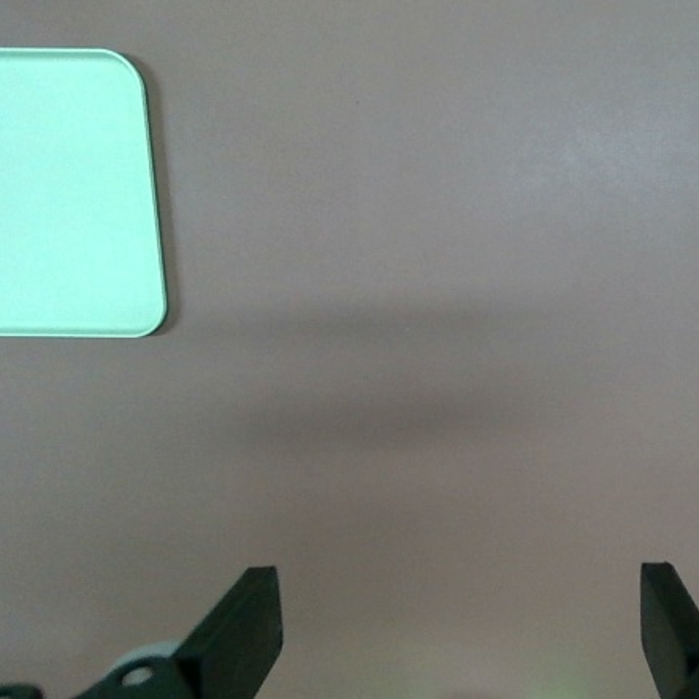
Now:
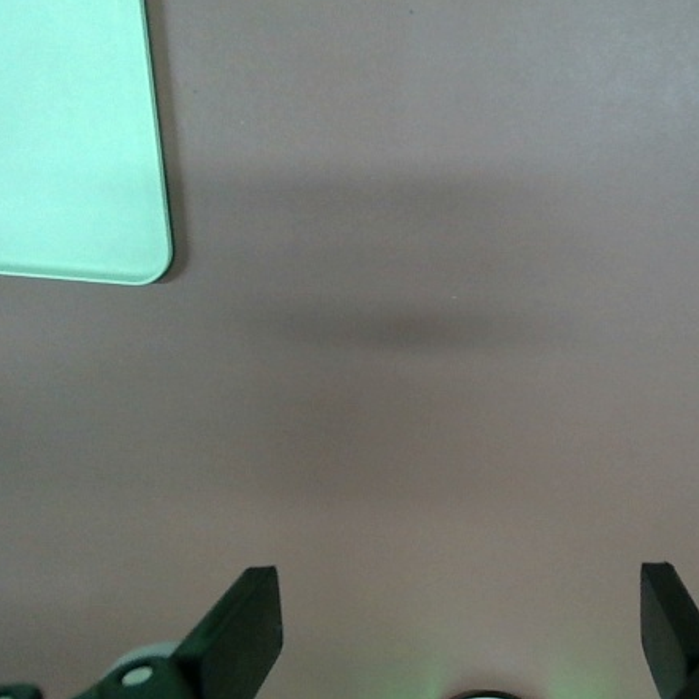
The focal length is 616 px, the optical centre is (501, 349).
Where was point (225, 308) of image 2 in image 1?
[210, 356]
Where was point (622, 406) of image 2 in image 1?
[562, 416]
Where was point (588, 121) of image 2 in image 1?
[505, 175]
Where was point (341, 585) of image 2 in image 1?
[323, 614]
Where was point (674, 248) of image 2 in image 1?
[588, 273]
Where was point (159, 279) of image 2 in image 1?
[152, 333]
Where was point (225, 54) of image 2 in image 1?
[207, 145]
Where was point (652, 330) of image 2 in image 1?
[579, 345]
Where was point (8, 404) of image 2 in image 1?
[14, 462]
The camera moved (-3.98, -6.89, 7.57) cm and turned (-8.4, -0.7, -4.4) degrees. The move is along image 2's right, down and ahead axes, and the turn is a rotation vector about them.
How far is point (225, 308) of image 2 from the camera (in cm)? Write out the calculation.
Match in image 1: (210, 356)
Lens distortion: small
With the camera's turn undone = (210, 356) rotated by (8.4, 0.7, 4.4) degrees = (220, 243)
Shift in y = 243 − 308 = -65 px
Pixels from centre = 243 − 349 = -106 px
Depth = (focal length × move down − pixels from centre × move ahead) / shift = (616 × (-6.89) − (-106) × 7.57) / (-65) = (-4244.24 − (-802.42)) / (-65) = -3441.82 / (-65) = 53.0 cm
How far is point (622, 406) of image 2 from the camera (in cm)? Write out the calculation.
Match in image 1: (562, 416)
Lens distortion: small
With the camera's turn undone = (562, 416) rotated by (8.4, 0.7, 4.4) degrees = (567, 330)
Shift in y = 330 − 406 = -76 px
Pixels from centre = 330 − 349 = -19 px
Depth = (focal length × move down − pixels from centre × move ahead) / shift = (616 × (-6.89) − (-19) × 7.57) / (-76) = (-4244.24 − (-143.83)) / (-76) = -4100.41 / (-76) = 54.0 cm
